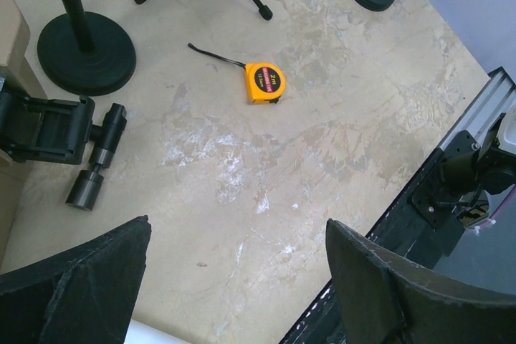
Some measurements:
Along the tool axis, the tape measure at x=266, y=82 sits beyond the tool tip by 30.8cm.
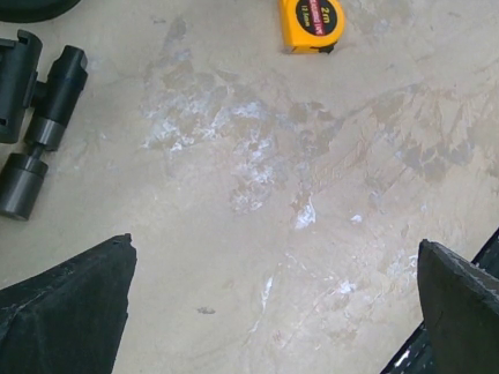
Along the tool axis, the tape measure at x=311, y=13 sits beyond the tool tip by 31.3cm.
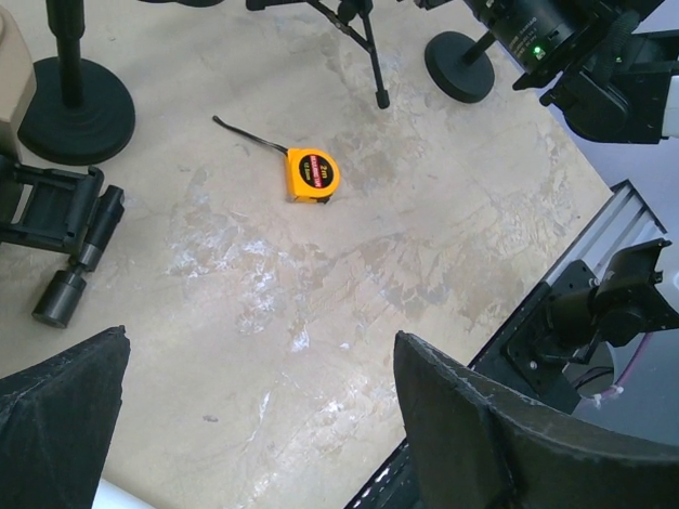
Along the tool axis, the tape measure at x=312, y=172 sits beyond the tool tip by 31.6cm.
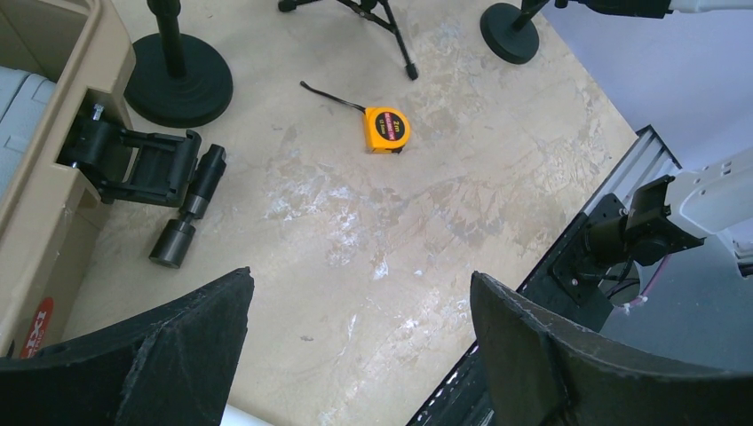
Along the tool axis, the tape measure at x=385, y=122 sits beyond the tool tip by 32.2cm.
